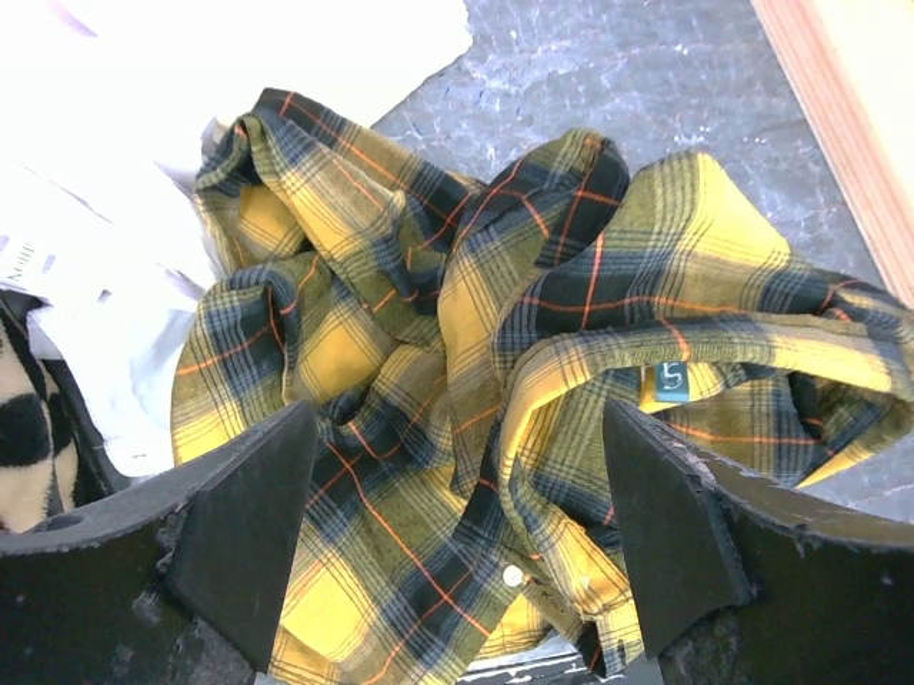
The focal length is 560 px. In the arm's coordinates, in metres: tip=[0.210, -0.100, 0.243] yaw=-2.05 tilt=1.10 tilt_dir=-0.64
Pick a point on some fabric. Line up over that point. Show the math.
Fabric: at (39, 464)
Going straight down, the gripper lands at: (369, 434)
Gap right in the image: about -0.149 m
Gap up in the image: about -0.014 m
Image right, in the arm's axes = (cos(yaw), sin(yaw)) = (cos(-2.05), sin(-2.05)) = (-0.461, -0.887)
Image up, in the arm's axes = (-sin(yaw), cos(yaw)) = (0.887, -0.461)
Move = gap right * image right + gap up * image up = -0.149 * (-0.461, -0.887) + (-0.014) * (0.887, -0.461) = (0.056, 0.139) m
Goal = tip + move = (0.210, -0.100) + (0.056, 0.139) = (0.266, 0.039) m
Length of the move = sqrt(0.056^2 + 0.139^2) = 0.150 m
Lined up before the move (within 0.02 m)? 0.150 >= 0.02, so no
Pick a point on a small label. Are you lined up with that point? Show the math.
Small label: at (671, 374)
Going straight down, the gripper lands at: (369, 434)
Gap right in the image: about 0.118 m
Gap up in the image: about 0.022 m
Image right, in the arm's axes = (cos(yaw), sin(yaw)) = (cos(-2.05), sin(-2.05)) = (-0.461, -0.887)
Image up, in the arm's axes = (-sin(yaw), cos(yaw)) = (0.887, -0.461)
Move = gap right * image right + gap up * image up = 0.118 * (-0.461, -0.887) + 0.022 * (0.887, -0.461) = (-0.035, -0.115) m
Goal = tip + move = (0.210, -0.100) + (-0.035, -0.115) = (0.175, -0.215) m
Length of the move = sqrt((-0.035)^2 + (-0.115)^2) = 0.120 m
Lined up (within 0.02 m)? 0.120 >= 0.02, so no
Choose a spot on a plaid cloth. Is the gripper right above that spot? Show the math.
Plaid cloth: at (459, 320)
Going straight down, the gripper lands at: (369, 434)
Gap right in the image: about 0.037 m
Gap up in the image: about 0.056 m
Image right, in the arm's axes = (cos(yaw), sin(yaw)) = (cos(-2.05), sin(-2.05)) = (-0.461, -0.887)
Image up, in the arm's axes = (-sin(yaw), cos(yaw)) = (0.887, -0.461)
Move = gap right * image right + gap up * image up = 0.037 * (-0.461, -0.887) + 0.056 * (0.887, -0.461) = (0.033, -0.059) m
Goal = tip + move = (0.210, -0.100) + (0.033, -0.059) = (0.243, -0.159) m
Length of the move = sqrt(0.033^2 + (-0.059)^2) = 0.068 m
Lined up (within 0.02 m)? 0.068 >= 0.02, so no
